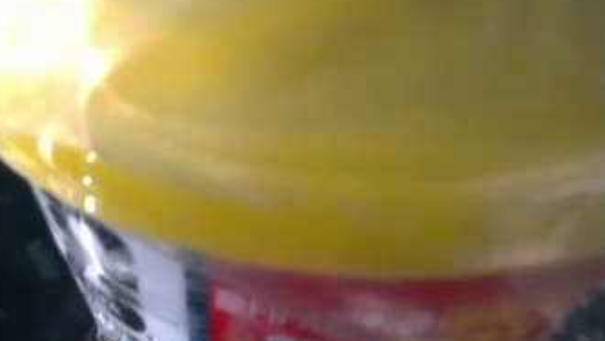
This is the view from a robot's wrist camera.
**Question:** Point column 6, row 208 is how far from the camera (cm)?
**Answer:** approx. 27.1 cm

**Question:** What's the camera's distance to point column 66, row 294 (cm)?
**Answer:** approx. 25.3 cm

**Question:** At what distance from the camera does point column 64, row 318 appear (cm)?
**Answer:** approx. 24.6 cm

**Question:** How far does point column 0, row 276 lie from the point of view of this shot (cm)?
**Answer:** approx. 25.1 cm

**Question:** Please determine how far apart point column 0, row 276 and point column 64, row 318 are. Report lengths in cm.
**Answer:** approx. 3.6 cm

